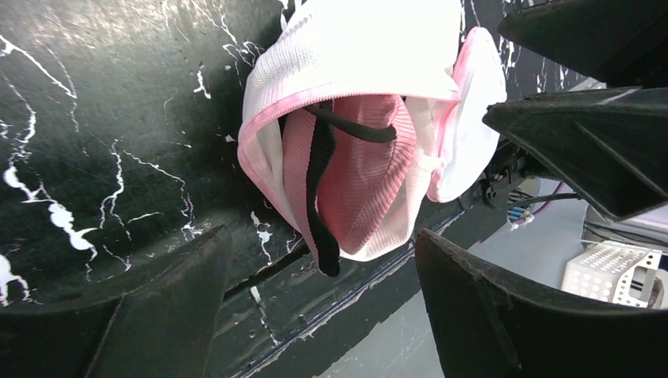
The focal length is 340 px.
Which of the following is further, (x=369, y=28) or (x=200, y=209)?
(x=200, y=209)

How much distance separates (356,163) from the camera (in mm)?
145

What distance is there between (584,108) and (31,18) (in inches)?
9.55

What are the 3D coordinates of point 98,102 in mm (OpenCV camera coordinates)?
(-117, -46, 172)

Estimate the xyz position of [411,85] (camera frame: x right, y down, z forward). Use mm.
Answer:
(35, -45, 143)

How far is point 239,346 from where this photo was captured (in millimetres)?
254

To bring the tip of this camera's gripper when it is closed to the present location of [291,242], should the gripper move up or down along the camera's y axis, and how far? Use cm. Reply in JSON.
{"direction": "down", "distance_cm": 2.0}

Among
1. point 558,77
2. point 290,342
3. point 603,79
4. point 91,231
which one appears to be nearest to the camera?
point 91,231

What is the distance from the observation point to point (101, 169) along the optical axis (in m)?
0.178

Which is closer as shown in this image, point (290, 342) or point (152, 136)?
point (152, 136)

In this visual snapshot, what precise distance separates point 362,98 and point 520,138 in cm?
8.1

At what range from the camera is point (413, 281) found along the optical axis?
36.2 cm

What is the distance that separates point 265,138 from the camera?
166 millimetres

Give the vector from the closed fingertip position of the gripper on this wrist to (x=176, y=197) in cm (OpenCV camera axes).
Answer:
(-8.9, -1.5, 5.5)

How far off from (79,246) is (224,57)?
0.435ft

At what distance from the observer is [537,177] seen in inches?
17.38

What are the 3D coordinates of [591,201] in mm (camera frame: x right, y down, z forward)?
(125, 5, 160)

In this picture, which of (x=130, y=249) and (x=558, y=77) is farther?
(x=558, y=77)

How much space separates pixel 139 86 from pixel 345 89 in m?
0.121

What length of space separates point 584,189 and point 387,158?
0.101 metres

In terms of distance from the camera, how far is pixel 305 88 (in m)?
0.131

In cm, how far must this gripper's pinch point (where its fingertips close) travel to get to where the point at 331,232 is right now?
1.5

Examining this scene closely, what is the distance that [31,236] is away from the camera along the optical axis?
6.57 inches

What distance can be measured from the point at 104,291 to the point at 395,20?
15.0 cm

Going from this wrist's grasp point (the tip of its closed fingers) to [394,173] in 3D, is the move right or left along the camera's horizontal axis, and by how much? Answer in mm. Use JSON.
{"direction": "right", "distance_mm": 29}

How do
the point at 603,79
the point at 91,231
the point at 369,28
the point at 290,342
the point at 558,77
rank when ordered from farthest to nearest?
1. the point at 558,77
2. the point at 290,342
3. the point at 603,79
4. the point at 91,231
5. the point at 369,28

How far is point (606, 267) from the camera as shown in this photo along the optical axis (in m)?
0.605
